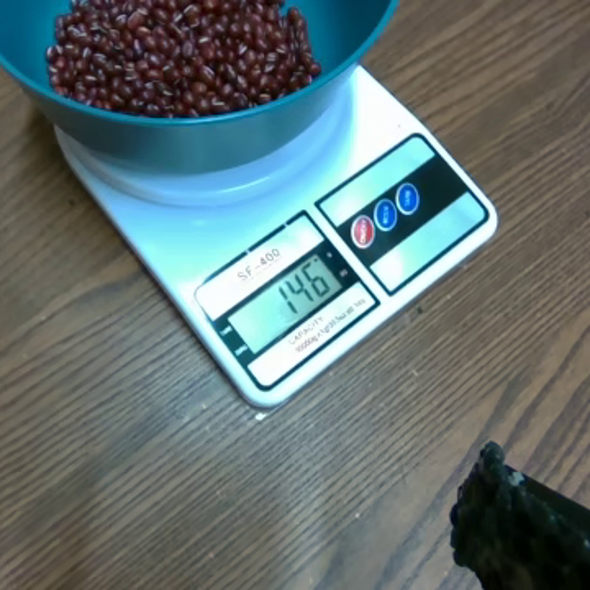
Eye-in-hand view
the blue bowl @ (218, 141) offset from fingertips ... right by 1 millimetre, then up by 39 millimetres, then forward by 120 millimetres
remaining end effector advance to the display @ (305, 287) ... 146 millimetres
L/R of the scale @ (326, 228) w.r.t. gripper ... right
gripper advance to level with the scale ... 165 millimetres
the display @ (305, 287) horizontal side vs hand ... right
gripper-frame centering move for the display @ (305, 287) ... right by 40 millimetres, then down by 30 millimetres
